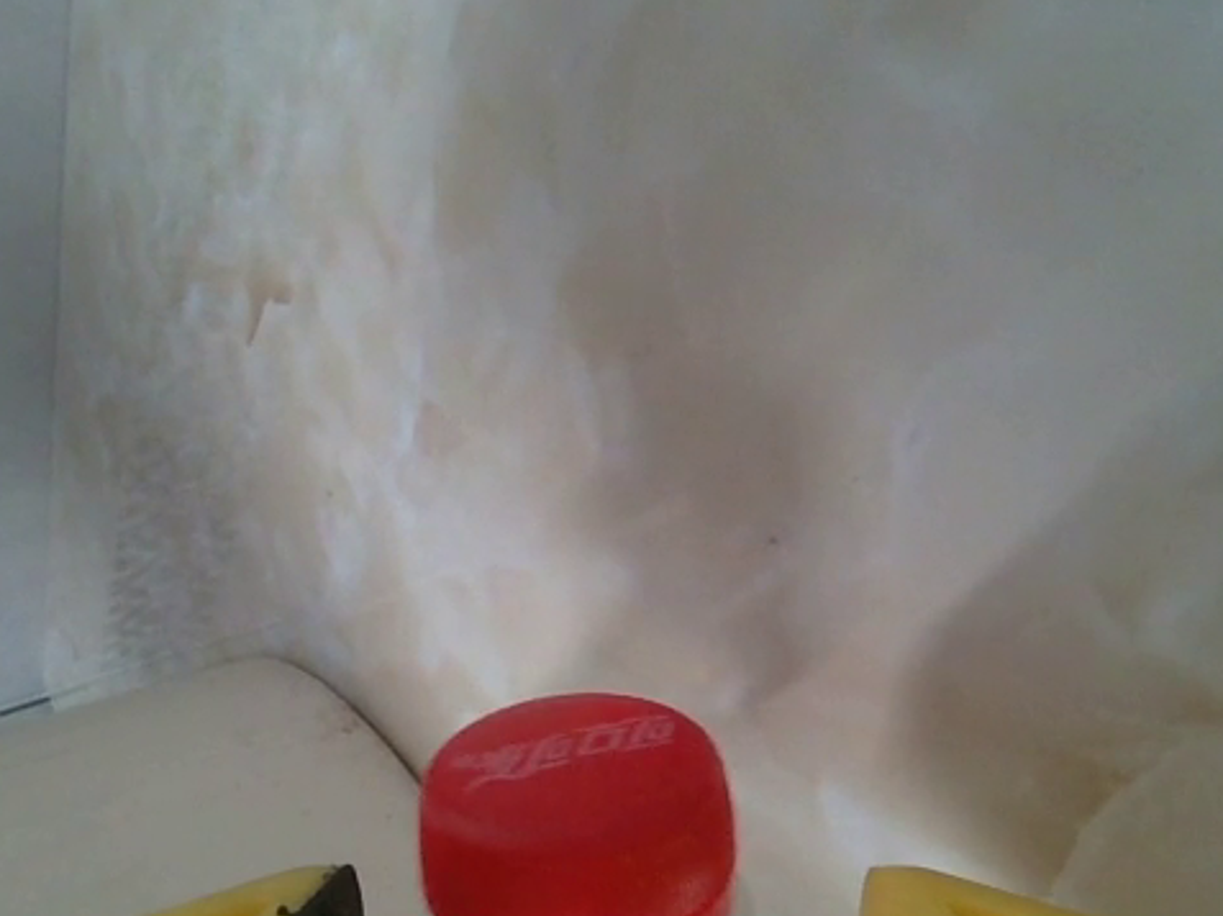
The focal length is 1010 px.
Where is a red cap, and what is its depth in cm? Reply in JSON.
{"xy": [578, 812], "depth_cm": 8.7}
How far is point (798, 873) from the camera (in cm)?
12.2
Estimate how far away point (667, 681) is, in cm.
13.3
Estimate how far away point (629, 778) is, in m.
0.089
